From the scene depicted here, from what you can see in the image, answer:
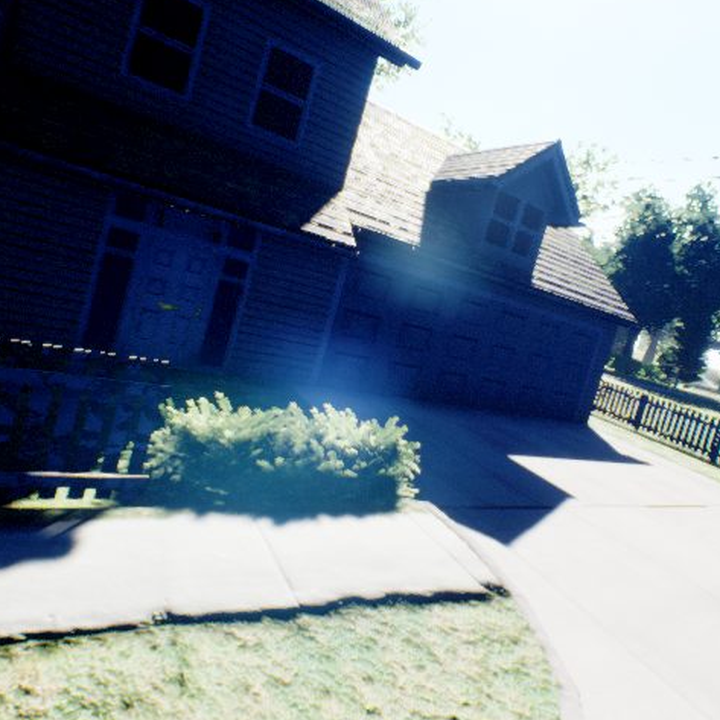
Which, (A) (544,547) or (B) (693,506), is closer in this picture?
(A) (544,547)

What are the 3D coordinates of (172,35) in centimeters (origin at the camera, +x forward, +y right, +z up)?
(794, -314, 548)

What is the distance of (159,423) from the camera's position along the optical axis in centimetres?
634

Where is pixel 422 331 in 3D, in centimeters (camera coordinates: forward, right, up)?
(1140, 150, 72)

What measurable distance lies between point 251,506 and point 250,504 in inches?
1.1

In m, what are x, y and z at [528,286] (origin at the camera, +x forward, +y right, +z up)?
(12.23, 4.38, 1.91)

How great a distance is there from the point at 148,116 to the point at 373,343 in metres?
6.03

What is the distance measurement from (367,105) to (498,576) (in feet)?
44.5

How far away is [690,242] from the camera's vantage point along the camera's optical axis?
56464 millimetres

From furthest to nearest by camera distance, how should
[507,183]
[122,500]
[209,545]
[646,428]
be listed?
[646,428] → [507,183] → [122,500] → [209,545]

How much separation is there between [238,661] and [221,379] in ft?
21.3

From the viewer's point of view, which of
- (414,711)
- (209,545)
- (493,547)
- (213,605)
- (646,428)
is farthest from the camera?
(646,428)

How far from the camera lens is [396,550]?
4.64 m

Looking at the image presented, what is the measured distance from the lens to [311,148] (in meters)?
9.04

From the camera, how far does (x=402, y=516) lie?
535cm

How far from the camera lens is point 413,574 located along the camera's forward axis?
431cm

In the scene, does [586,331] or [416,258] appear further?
[586,331]

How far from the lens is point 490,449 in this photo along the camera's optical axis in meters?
9.23

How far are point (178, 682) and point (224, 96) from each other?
27.4 feet

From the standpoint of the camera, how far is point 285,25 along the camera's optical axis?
27.0ft

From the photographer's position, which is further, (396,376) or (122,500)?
(396,376)

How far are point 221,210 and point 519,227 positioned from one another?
7.98 meters

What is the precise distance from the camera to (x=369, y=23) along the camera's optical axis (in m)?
8.98
